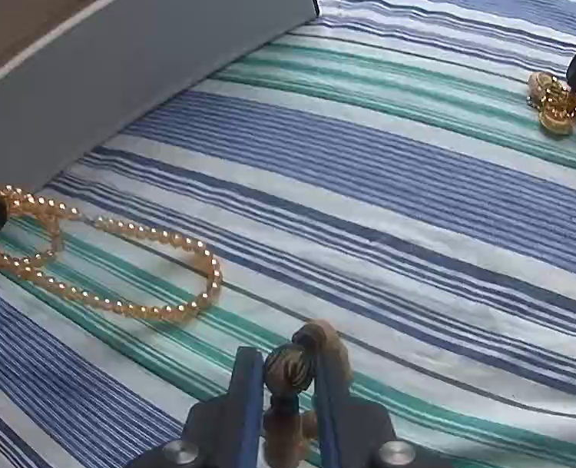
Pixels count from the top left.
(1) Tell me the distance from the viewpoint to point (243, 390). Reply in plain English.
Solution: Point (243, 390) lies at roughly 9.5cm from the camera.
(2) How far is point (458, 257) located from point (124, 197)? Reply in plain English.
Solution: The distance separating point (458, 257) and point (124, 197) is roughly 21.7cm.
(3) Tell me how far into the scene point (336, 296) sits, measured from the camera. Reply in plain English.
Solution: The camera is separated from point (336, 296) by 24.0cm.
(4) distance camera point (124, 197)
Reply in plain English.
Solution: Relative to the camera, point (124, 197) sits at a depth of 31.0cm.
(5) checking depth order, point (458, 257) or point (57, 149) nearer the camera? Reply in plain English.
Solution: Comparing point (458, 257) and point (57, 149), the smaller distance from the camera belongs to point (458, 257).
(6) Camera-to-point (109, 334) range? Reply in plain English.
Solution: Along the camera's viewing axis, point (109, 334) is 25.8cm out.
